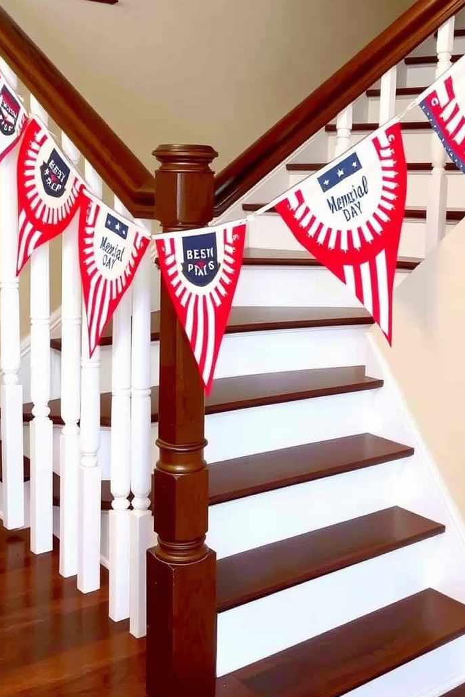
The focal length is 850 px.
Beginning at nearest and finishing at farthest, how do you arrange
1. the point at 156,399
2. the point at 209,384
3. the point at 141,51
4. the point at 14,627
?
the point at 209,384
the point at 14,627
the point at 156,399
the point at 141,51

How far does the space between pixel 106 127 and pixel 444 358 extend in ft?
3.41

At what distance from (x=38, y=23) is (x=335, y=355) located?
53.2 inches

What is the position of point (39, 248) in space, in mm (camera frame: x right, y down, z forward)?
(-460, -238, 2027)

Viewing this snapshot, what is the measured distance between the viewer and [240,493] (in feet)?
6.36

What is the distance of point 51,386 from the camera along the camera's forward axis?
252 centimetres

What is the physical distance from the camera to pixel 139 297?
1.73 metres

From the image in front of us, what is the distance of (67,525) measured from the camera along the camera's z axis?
200cm

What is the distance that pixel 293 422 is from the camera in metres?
2.27

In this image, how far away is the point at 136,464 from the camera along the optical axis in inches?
70.7

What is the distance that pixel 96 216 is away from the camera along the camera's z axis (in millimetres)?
1689

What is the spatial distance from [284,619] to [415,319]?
2.72 feet

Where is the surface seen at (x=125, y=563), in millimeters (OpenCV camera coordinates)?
(-227, 455, 1845)

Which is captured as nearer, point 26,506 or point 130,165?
point 130,165

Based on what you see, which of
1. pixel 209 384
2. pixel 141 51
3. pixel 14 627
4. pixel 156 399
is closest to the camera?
pixel 209 384

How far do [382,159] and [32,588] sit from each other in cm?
123

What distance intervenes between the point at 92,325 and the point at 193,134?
147cm

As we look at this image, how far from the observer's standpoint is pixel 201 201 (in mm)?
1533

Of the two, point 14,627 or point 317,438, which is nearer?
point 14,627

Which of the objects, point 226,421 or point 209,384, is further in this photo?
point 226,421

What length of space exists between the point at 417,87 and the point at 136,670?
2640 millimetres

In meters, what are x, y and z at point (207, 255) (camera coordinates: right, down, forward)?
(-0.05, -0.17, 1.53)

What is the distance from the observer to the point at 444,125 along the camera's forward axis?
1.63 metres
